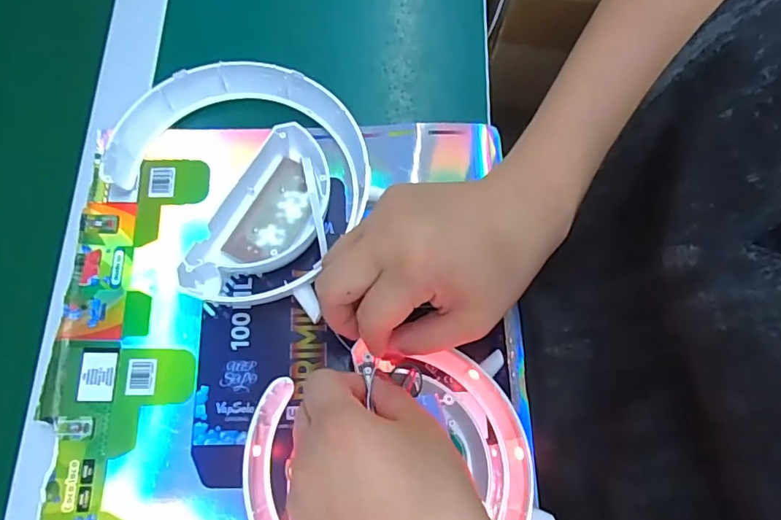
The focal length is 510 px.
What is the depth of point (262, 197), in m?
0.32
